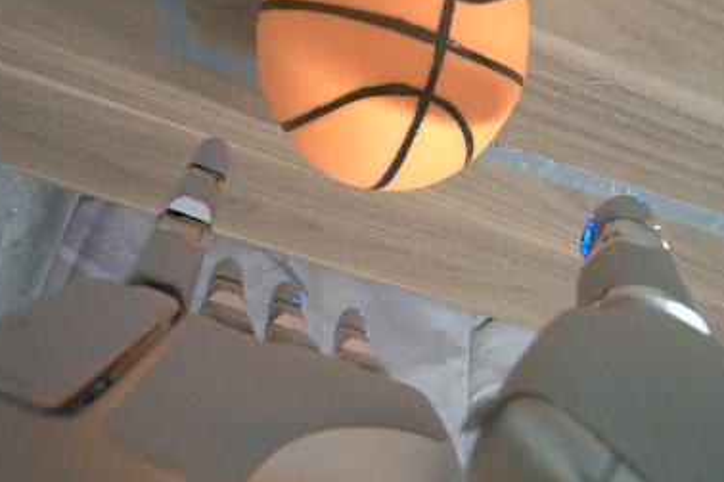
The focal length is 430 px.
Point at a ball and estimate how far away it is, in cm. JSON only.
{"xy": [393, 33], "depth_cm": 14.0}
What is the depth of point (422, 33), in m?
0.139
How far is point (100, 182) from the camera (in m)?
0.458
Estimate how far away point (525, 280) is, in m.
0.453
